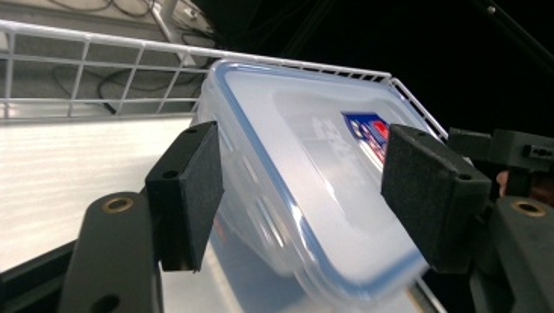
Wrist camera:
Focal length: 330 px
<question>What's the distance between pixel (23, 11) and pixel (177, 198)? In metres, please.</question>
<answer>1.73</answer>
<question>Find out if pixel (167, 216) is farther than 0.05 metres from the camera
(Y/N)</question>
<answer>Y.</answer>
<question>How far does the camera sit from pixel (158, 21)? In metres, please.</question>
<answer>1.79</answer>
